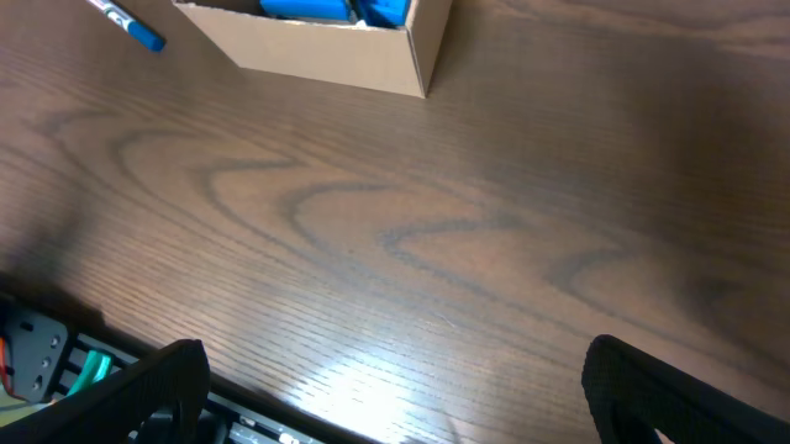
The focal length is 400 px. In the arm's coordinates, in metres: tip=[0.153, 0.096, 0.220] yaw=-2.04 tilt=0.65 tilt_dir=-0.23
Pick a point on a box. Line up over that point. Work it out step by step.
Box: pixel (368, 57)
Spot straight below the gripper: (445, 321)
Error right in the image ≈ -0.050 m
Error up in the image ≈ 0.196 m
Image right, in the arm's axes = (cos(yaw), sin(yaw)) = (cos(-2.04), sin(-2.04)) = (-0.452, -0.892)
Image up, in the arm's axes = (-sin(yaw), cos(yaw)) = (0.892, -0.452)
Move = error right × image right + error up × image up = -0.050 × (-0.452, -0.892) + 0.196 × (0.892, -0.452) = (0.197, -0.044) m
Goal = tip + move = (0.153, 0.096) + (0.197, -0.044) = (0.350, 0.052) m
Distance to move = √(0.197² + (-0.044)²) = 0.202 m
Lined up to begin with (within 0.02 m)? 0.202 ≥ 0.02, so no
